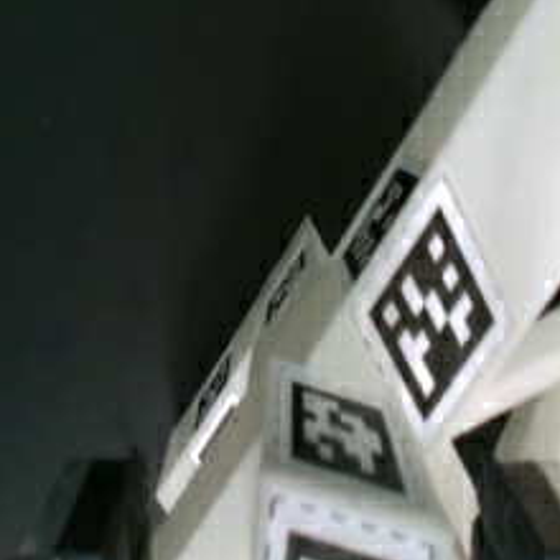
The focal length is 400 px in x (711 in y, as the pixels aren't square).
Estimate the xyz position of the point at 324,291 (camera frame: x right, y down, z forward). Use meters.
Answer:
(0.011, 0.002, 0.103)

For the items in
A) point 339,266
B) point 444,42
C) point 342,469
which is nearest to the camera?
point 342,469

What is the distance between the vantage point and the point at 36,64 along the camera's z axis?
0.18 metres

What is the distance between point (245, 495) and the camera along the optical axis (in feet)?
0.30

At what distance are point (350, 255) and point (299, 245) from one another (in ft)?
0.23

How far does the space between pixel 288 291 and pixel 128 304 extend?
0.09 m

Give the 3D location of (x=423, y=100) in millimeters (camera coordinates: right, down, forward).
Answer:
(63, -44, 175)

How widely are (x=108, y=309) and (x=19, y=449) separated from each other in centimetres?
6.4

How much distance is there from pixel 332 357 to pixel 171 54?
122 millimetres

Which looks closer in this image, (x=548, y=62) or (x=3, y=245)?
(x=548, y=62)

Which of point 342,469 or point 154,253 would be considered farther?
point 154,253

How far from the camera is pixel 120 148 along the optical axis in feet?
0.59

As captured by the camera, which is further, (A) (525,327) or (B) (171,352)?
(B) (171,352)

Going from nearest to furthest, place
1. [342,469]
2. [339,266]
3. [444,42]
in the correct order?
[342,469] < [339,266] < [444,42]

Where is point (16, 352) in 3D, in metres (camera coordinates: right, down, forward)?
(-0.126, 0.020, 0.195)

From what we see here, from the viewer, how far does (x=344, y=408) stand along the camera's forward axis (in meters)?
0.08

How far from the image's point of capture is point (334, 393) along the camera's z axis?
3.38 inches

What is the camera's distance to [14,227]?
7.33 inches

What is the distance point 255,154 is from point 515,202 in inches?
4.55

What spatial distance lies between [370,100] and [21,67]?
0.15m

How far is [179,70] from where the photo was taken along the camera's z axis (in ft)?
0.58

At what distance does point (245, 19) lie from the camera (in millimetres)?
172

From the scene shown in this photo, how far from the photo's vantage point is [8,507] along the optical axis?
0.676 feet
